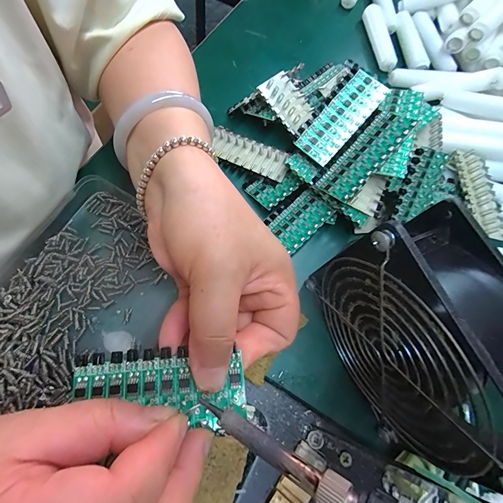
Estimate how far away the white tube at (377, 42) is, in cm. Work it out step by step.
Edges: (369, 5), (391, 71)
Actual size ≈ 7.9 cm
Apparent size = √((391 - 369)² + (71 - 5)²) = 70 px
Focal length ≈ 310 px
Depth = focal length · actual size / apparent size = 310 · 7.9 / 70 = 35.0 cm
